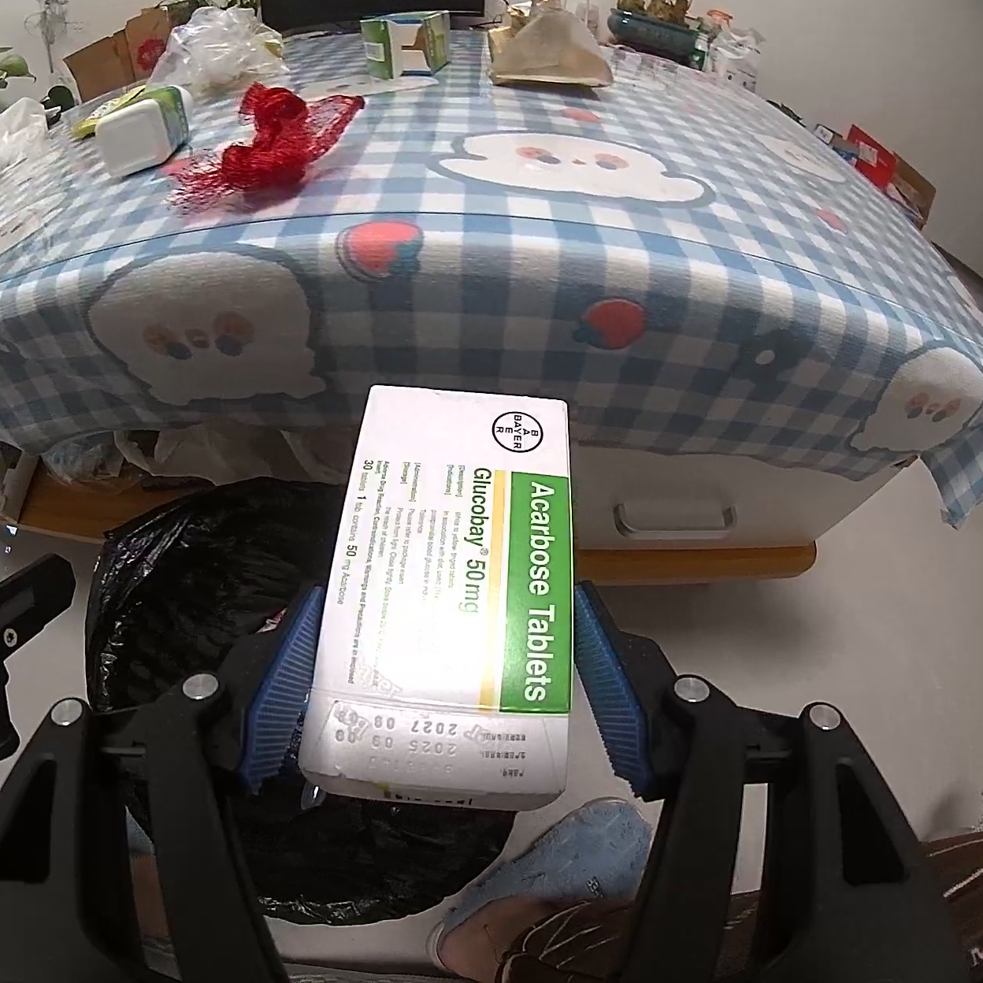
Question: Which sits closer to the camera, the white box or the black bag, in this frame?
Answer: the white box

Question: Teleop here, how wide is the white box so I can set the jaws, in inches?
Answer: 2.3in

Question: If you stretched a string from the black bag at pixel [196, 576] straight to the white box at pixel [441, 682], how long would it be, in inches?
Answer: 11.0in

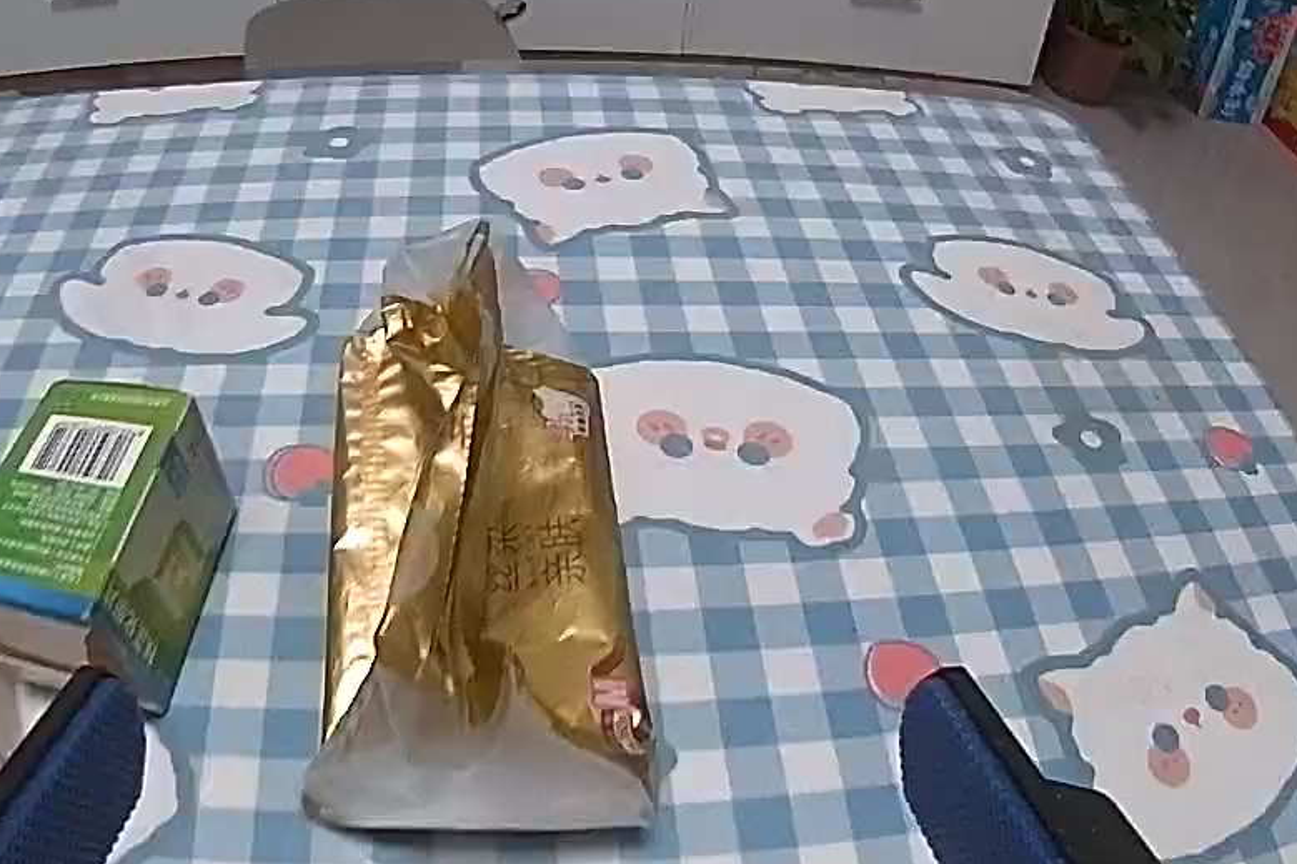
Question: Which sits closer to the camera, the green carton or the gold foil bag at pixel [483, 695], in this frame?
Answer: the gold foil bag

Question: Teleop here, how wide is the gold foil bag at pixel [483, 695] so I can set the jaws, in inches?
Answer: 3.1in

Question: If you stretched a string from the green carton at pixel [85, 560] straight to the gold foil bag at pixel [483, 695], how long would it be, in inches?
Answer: 4.2in

